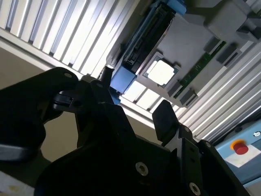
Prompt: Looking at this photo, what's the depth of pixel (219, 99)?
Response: Its depth is about 375 mm.

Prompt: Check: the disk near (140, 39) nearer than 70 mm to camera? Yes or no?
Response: No.

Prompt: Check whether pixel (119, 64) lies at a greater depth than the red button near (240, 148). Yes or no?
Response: No.

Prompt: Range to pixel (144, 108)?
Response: Estimated at 382 mm.

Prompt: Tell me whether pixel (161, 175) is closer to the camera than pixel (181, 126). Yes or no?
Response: Yes.

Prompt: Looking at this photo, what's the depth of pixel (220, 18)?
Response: Approximately 156 mm.

